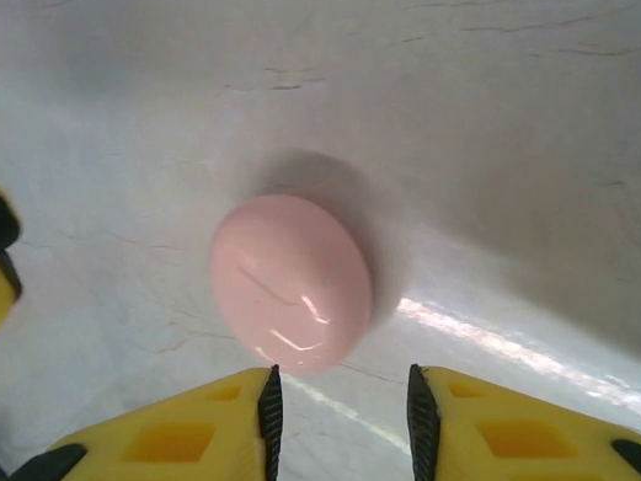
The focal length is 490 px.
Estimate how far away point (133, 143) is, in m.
0.172
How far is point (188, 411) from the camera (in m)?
0.071
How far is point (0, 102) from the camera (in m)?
0.223
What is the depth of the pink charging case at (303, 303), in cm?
12.7
